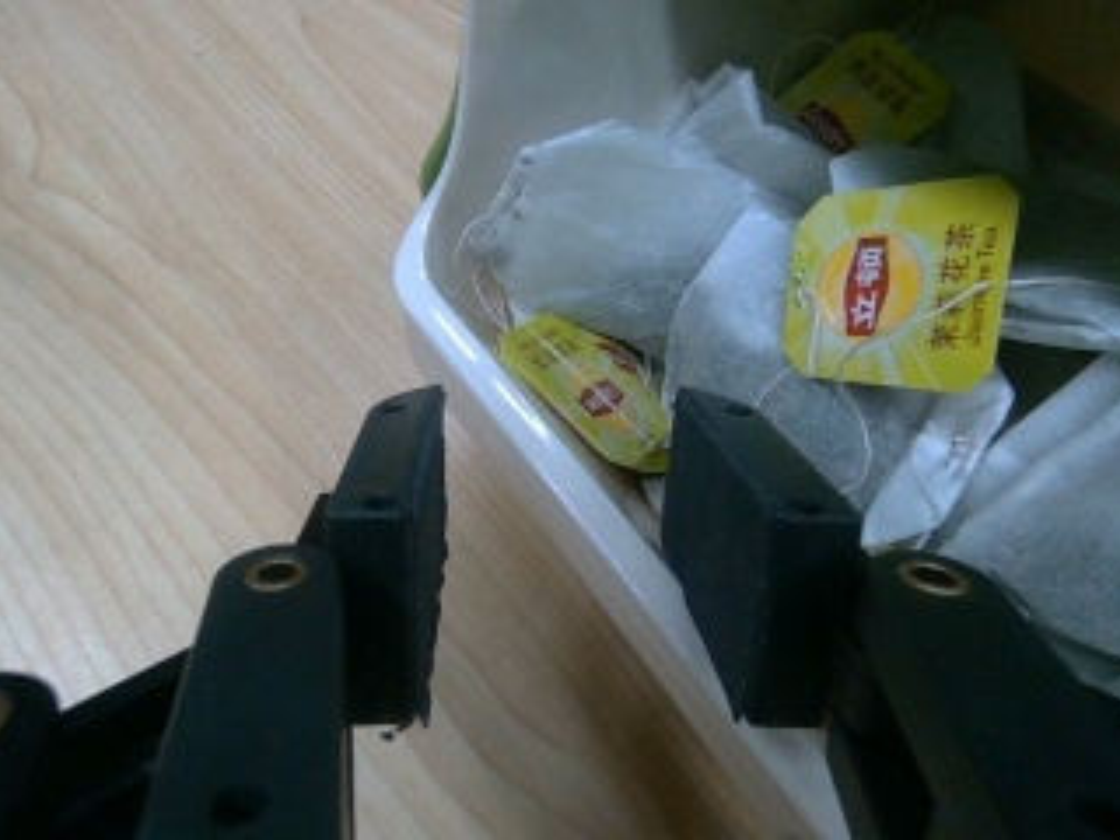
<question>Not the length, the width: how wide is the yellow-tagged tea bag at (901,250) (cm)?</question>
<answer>3.0 centimeters</answer>
